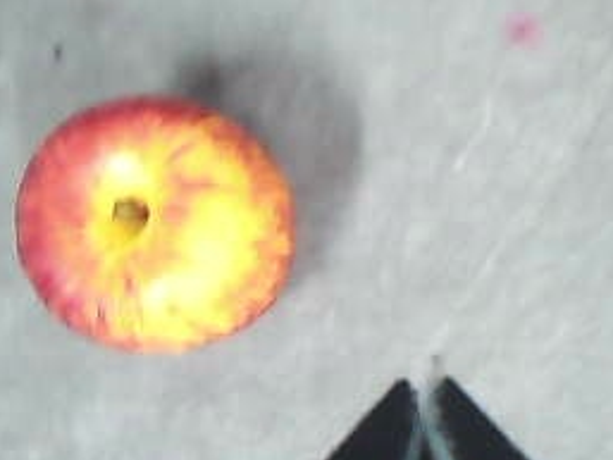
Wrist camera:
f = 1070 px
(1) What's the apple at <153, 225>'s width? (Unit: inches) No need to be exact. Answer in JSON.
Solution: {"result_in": 3}
